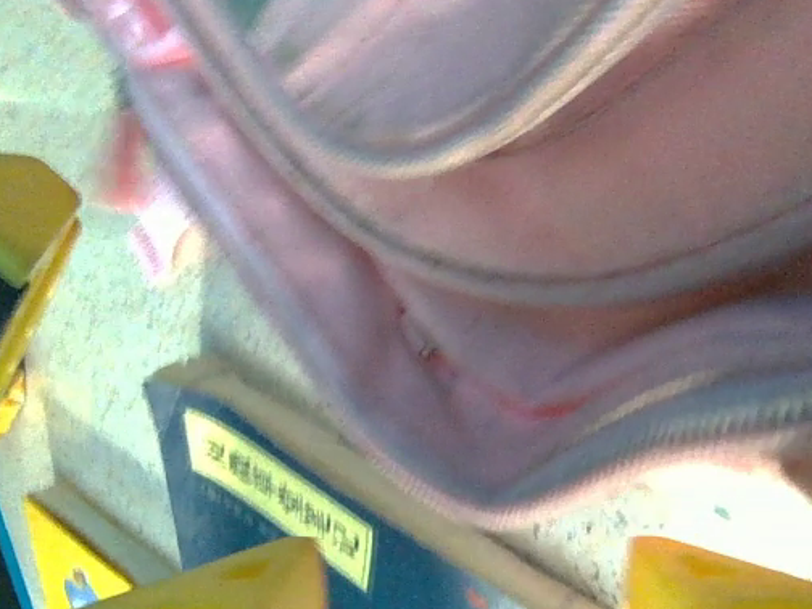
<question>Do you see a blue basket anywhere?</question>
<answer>no</answer>
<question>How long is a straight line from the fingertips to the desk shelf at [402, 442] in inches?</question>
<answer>no desk shelf in view</answer>
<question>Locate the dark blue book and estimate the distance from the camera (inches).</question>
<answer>[414, 604], 8.1 in</answer>
